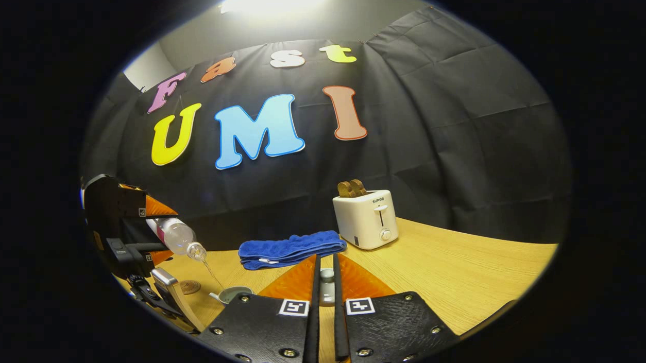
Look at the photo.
**Question:** Answer this for the image: the spot at pixel (x=413, y=241) closer to the camera than the spot at pixel (x=343, y=241)? Return a boolean.
**Answer:** true

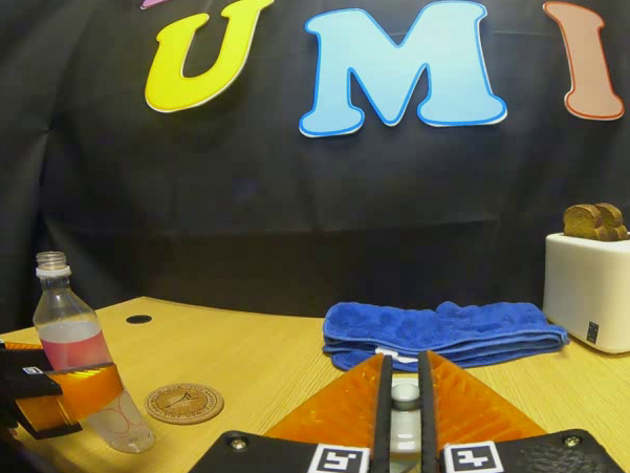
**Question:** Answer this for the image: the round wooden coaster @ (x=183, y=403) closer to the camera than the teapot lid @ (x=407, y=446)? Return a boolean.
**Answer:** false

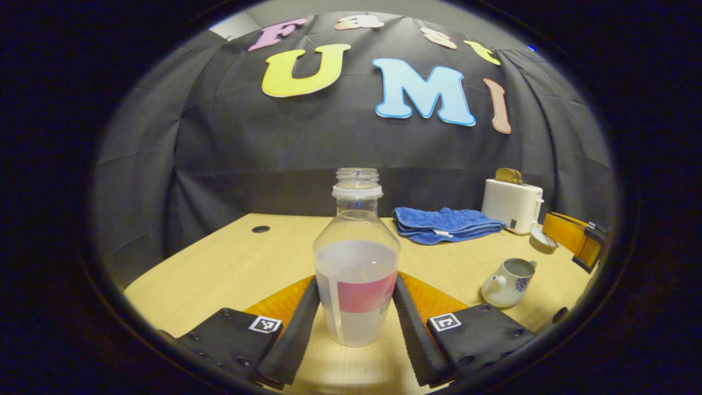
**Question:** Answer this for the image: the spot at pixel (x=432, y=305) closer to the camera than the spot at pixel (x=246, y=191)? Return a boolean.
**Answer:** true

